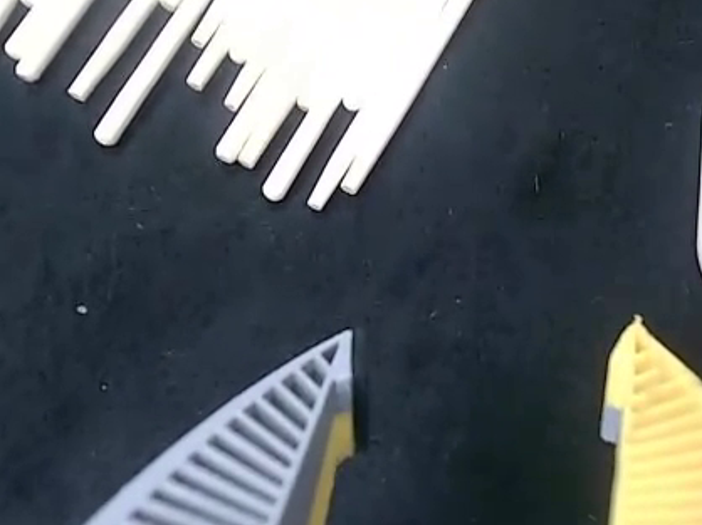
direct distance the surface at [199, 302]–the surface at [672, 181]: 12.2cm
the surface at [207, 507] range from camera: 9.3cm
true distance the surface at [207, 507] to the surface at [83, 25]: 15.1cm
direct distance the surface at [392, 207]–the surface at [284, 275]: 3.1cm
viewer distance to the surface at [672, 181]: 19.1cm
